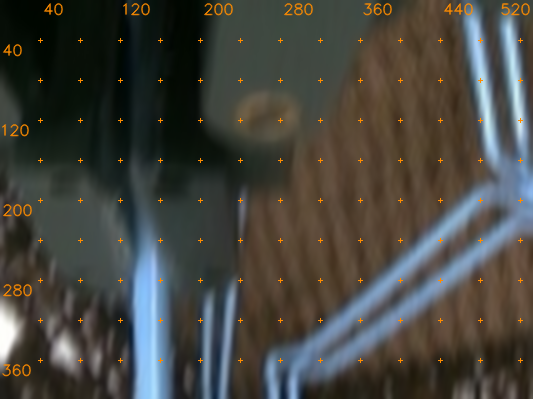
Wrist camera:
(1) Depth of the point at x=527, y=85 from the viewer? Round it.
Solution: roughly 11 inches
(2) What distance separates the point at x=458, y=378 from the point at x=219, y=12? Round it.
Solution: roughly 13 inches
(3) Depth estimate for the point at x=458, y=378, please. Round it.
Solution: roughly 14 inches
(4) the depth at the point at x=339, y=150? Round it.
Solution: roughly 12 inches
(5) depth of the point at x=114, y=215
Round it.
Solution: roughly 4 inches
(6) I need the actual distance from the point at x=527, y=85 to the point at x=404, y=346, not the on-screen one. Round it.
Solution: roughly 6 inches
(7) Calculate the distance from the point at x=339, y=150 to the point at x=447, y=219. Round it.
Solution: roughly 2 inches
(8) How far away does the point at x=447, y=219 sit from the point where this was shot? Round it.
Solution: roughly 11 inches
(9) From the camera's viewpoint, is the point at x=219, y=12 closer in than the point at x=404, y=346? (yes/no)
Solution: yes
